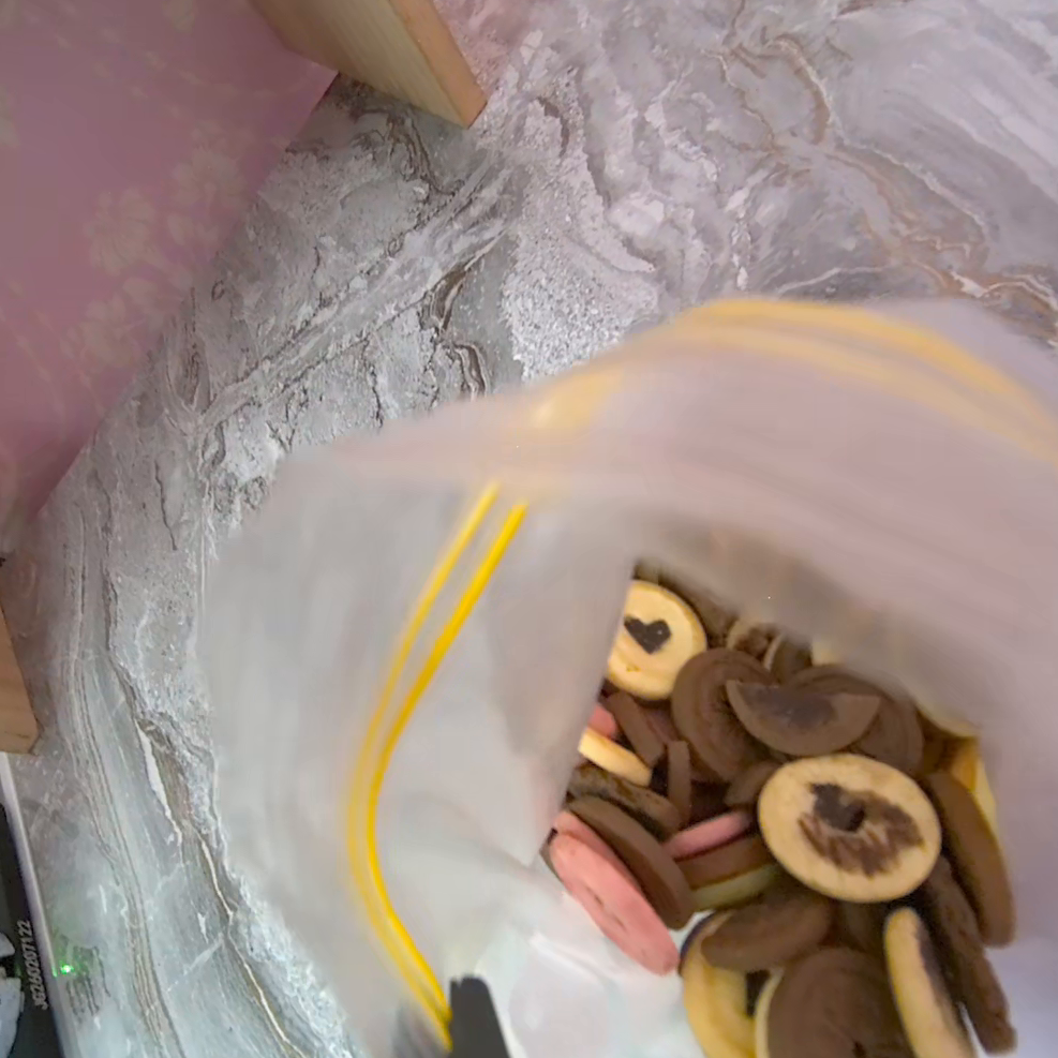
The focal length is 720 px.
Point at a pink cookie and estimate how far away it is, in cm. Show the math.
Location: (703, 836)
Opposite edges: (665, 852), (751, 817)
Size in pixels = √((751 - 665)² + (852 - 817)²) = 93 px
Physical size ≈ 1.8 cm
Depth = focal length · physical size / size in pixels = 720 · 1.8 / 93 = 13.9 cm
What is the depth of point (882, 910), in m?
0.13
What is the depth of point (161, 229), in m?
0.47
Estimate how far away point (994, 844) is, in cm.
13.5
